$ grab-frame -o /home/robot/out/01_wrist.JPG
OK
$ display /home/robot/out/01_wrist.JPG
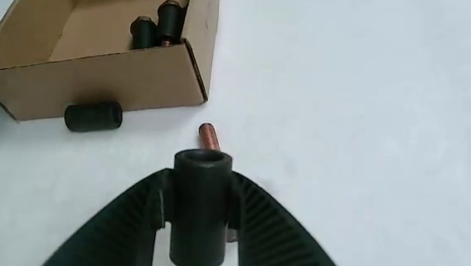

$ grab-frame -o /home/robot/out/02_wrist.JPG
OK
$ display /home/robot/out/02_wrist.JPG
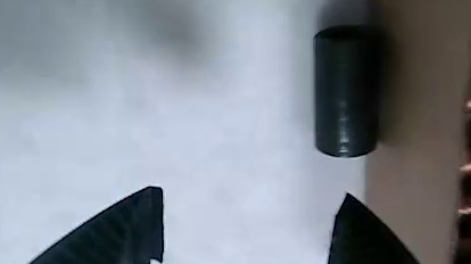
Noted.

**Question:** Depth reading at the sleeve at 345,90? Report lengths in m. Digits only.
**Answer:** 0.144

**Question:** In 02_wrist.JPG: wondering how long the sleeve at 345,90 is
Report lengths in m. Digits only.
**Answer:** 0.038

